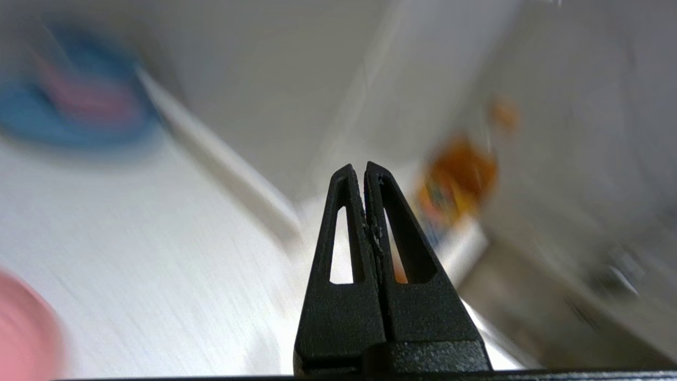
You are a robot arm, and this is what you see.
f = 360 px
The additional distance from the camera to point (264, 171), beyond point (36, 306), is 19.7 cm.
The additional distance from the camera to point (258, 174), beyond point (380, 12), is 15.0 cm.
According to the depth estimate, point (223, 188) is 49.0 cm from the camera.
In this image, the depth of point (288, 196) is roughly 46.3 cm.
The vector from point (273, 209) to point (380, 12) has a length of 25.5 cm.
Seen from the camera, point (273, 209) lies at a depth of 45.5 cm.
